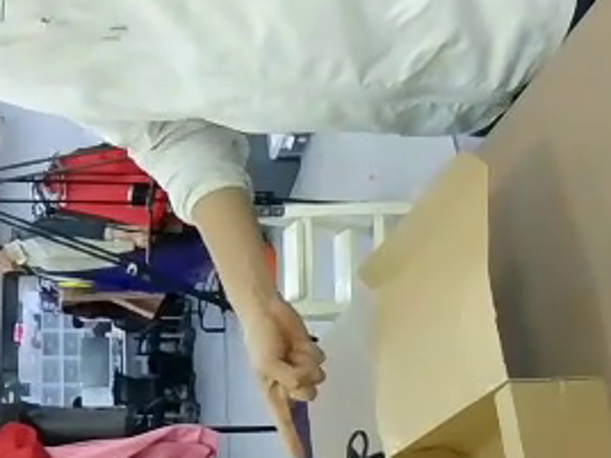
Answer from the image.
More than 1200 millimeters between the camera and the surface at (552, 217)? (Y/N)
N.
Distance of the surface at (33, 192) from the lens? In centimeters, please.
Somewhere near 398 centimeters.
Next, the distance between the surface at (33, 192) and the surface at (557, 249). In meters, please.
About 3.70 meters apart.
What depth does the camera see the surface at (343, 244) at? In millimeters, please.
That's 3233 millimeters.
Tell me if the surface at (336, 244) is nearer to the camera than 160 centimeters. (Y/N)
N.
